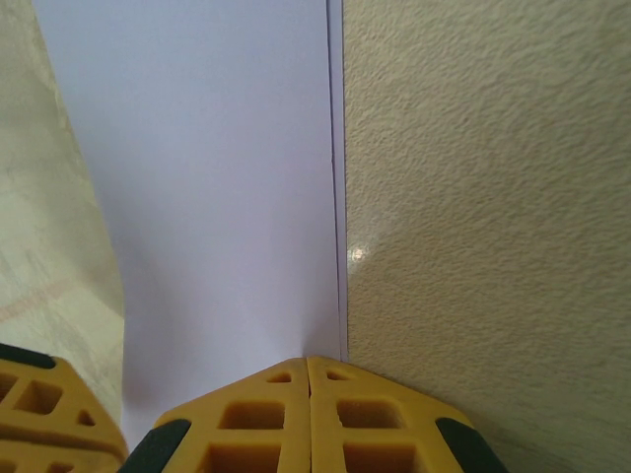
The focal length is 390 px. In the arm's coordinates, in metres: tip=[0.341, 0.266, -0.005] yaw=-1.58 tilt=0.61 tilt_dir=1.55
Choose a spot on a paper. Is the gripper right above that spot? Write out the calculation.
Paper: pixel (198, 101)
Going straight down, the gripper lands at: (316, 374)
Error right in the picture ≈ -0.026 m
Error up in the picture ≈ 0.062 m
Picture right, in the arm's axes = (cos(yaw), sin(yaw)) = (cos(-1.58), sin(-1.58)) = (-0.009, -1.000)
Picture up, in the arm's axes = (-sin(yaw), cos(yaw)) = (1.000, -0.009)
Move = error right × picture right + error up × picture up = -0.026 × (-0.009, -1.000) + 0.062 × (1.000, -0.009) = (0.062, 0.025) m
Goal = tip + move = (0.341, 0.266) + (0.062, 0.025) = (0.403, 0.291) m
Distance to move = √(0.062² + 0.025²) = 0.067 m
Lined up (within 0.02 m)? 0.067 ≥ 0.02, so no
